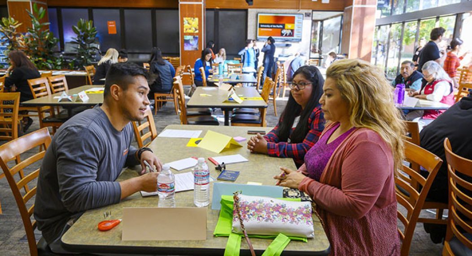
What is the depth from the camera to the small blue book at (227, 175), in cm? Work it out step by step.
Edges: (219, 174), (238, 176)
True size parallel to the image plane ≈ 9.9 cm
Size in the image = √((238 − 219)² + (176 − 174)²) = 19 px
Focal length ≈ 320 px
Depth = focal length × true size ÷ size in the image = 320 × 9.9 ÷ 19 = 166.7 cm
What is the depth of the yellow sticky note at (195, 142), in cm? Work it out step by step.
Edges: (186, 146), (201, 138)
True size parallel to the image plane ≈ 11.6 cm
Size in the image = √((201 − 186)² + (146 − 138)²) = 17 px
Depth = focal length × true size ÷ size in the image = 320 × 11.6 ÷ 17 = 218.4 cm
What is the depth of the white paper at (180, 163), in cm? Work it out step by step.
Edges: (170, 167), (197, 160)
True size parallel to the image plane ≈ 15.9 cm
Size in the image = √((197 − 170)² + (167 − 160)²) = 28 px
Depth = focal length × true size ÷ size in the image = 320 × 15.9 ÷ 28 = 181.7 cm
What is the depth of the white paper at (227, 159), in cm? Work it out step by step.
Edges: (212, 161), (245, 157)
True size parallel to the image plane ≈ 19.8 cm
Size in the image = √((245 − 212)² + (161 − 157)²) = 33 px
Depth = focal length × true size ÷ size in the image = 320 × 19.8 ÷ 33 = 192.0 cm
